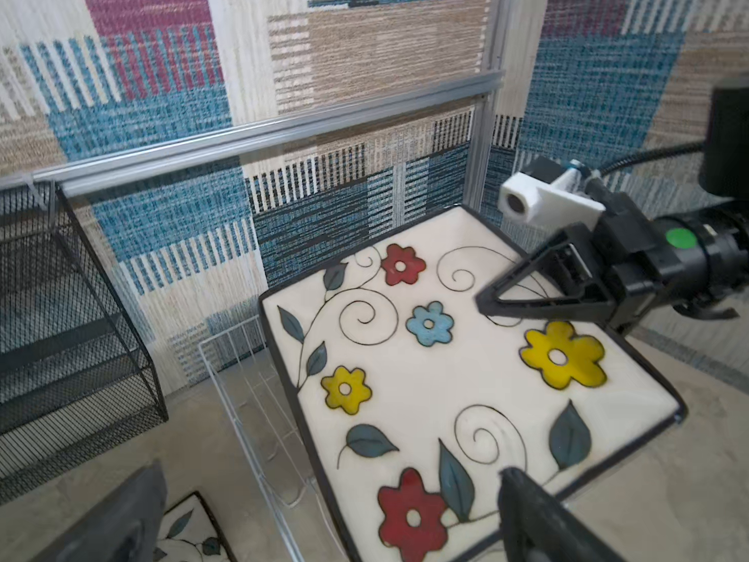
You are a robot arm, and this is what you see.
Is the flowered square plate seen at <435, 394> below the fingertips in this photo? no
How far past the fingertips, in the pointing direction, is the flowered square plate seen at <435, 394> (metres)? about 0.11 m
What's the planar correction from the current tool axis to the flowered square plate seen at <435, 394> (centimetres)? 7 cm right, 7 cm down
